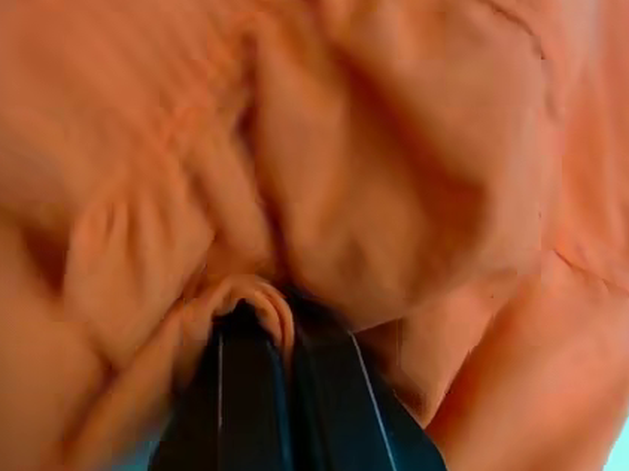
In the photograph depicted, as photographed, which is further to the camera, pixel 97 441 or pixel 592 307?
pixel 592 307

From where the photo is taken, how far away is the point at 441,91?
0.073 meters

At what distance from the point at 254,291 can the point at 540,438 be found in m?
0.060

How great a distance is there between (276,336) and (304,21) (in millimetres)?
39

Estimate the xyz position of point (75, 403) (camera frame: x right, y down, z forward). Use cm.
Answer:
(-2.9, 2.0, 6.8)

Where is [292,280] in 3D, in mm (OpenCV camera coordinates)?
(-3, 6, 78)

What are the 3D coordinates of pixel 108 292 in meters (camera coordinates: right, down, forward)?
(-0.025, 0.007, 0.068)

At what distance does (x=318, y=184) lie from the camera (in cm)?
7.6

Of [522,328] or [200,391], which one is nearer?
[200,391]

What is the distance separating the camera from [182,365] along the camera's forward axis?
0.072 metres

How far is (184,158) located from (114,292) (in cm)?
1.9

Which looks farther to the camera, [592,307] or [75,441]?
[592,307]

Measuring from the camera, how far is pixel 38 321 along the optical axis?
6.5 centimetres

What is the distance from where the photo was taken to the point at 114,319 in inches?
2.70

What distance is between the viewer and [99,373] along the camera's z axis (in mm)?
69

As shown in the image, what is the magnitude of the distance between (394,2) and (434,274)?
3.4 centimetres

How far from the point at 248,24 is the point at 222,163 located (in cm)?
1.7

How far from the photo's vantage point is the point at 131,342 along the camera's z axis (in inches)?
2.76

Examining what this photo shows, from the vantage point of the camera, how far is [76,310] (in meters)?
0.067

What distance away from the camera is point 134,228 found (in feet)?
0.228

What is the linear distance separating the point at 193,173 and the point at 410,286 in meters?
0.031
